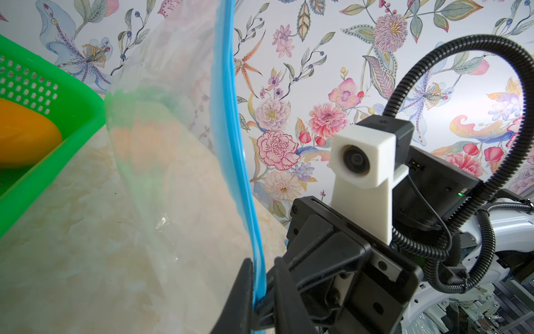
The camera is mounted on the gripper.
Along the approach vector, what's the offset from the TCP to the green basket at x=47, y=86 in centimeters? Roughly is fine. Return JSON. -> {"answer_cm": 22}
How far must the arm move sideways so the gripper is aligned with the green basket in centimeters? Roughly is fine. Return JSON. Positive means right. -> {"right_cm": -30}
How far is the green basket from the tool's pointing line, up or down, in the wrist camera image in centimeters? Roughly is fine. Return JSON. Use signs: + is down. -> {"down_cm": -6}
